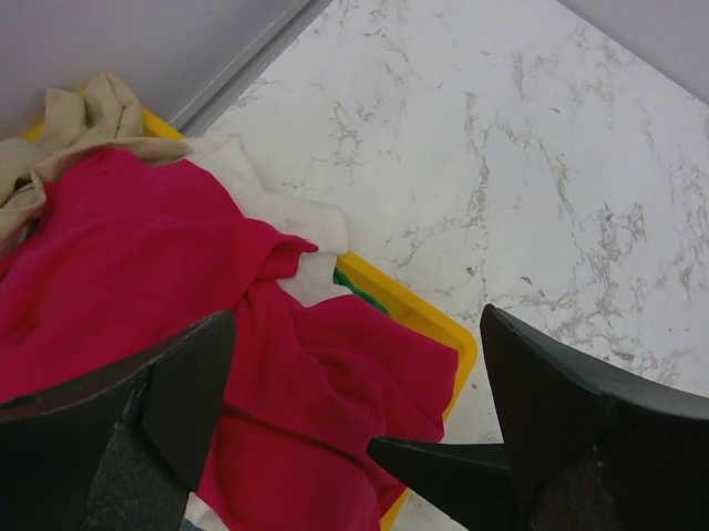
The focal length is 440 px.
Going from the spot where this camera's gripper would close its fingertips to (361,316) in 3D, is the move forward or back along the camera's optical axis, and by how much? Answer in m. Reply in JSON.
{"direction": "forward", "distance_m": 0.119}

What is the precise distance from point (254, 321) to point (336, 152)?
239 mm

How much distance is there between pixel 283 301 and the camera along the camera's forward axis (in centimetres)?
26.0

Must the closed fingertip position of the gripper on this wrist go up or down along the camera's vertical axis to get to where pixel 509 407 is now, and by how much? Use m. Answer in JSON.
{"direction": "down", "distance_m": 0.022}

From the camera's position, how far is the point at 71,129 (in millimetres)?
305

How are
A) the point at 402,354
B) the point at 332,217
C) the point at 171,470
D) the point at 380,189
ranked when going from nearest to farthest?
the point at 171,470 < the point at 402,354 < the point at 332,217 < the point at 380,189

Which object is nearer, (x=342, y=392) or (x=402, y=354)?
(x=342, y=392)

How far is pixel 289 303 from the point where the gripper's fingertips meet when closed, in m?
0.121

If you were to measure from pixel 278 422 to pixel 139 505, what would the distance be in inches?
5.58

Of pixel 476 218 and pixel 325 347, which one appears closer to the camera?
pixel 325 347

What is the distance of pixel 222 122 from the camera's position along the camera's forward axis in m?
0.421

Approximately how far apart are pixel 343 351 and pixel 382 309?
0.056 m

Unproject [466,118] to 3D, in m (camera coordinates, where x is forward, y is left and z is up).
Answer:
(0.487, -0.119, 0.167)

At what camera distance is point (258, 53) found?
1.543 ft

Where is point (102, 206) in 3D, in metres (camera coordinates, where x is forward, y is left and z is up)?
(0.247, 0.149, 0.035)

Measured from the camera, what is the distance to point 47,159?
0.268 m

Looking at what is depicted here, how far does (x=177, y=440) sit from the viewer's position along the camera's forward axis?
0.105m

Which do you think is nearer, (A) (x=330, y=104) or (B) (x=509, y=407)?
(B) (x=509, y=407)

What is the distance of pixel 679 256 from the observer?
19.55 inches

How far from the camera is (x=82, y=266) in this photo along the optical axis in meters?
0.216

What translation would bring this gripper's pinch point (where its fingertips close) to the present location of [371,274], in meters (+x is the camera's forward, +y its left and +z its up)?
(0.193, -0.010, 0.013)

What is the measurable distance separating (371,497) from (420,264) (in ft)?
0.741

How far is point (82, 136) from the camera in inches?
12.04

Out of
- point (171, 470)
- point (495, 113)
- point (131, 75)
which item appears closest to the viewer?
point (171, 470)

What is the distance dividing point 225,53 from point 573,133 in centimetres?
40.9

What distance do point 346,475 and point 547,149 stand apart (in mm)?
431

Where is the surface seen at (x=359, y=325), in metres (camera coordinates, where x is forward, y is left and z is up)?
(0.265, 0.001, -0.036)
